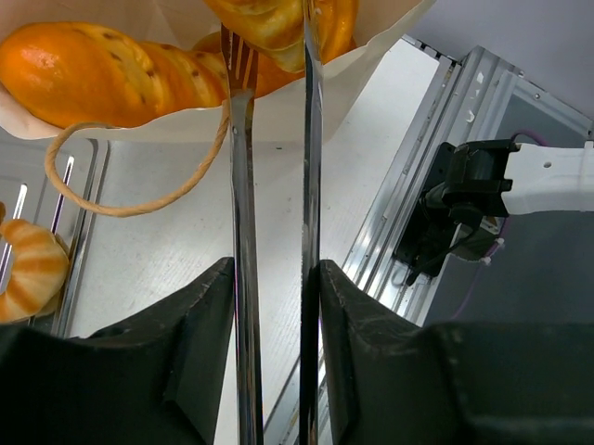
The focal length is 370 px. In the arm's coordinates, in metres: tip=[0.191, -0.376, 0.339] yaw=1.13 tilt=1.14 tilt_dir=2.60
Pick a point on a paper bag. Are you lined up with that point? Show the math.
Paper bag: pixel (176, 22)
Spot straight below the gripper: (234, 299)
Error right in the picture ≈ -0.089 m
Error up in the picture ≈ 0.335 m
Picture right, in the arm's axes = (cos(yaw), sin(yaw)) = (cos(1.13), sin(1.13)) = (0.427, 0.904)
Picture up, in the arm's axes = (-sin(yaw), cos(yaw)) = (-0.904, 0.427)
Move = error right × picture right + error up × picture up = -0.089 × (0.427, 0.904) + 0.335 × (-0.904, 0.427) = (-0.341, 0.063) m
New position = tip + move = (0.191, -0.376) + (-0.341, 0.063) = (-0.150, -0.313) m
Distance to move = √((-0.341)² + 0.063²) = 0.347 m
Lined up (within 0.02 m)? 0.347 ≥ 0.02, so no
